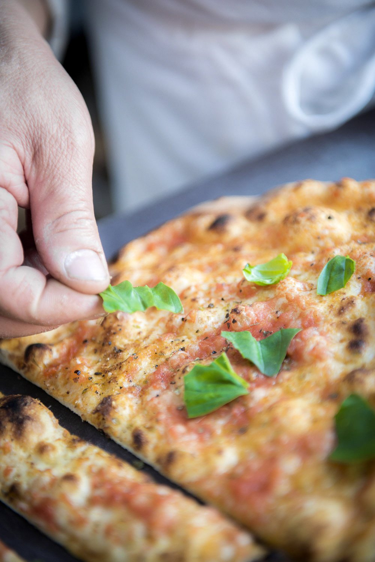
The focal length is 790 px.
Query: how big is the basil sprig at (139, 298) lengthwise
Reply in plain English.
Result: Somewhere around 3.6cm.
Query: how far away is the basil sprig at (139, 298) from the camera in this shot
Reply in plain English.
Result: The basil sprig at (139, 298) sits about 36.1cm away.
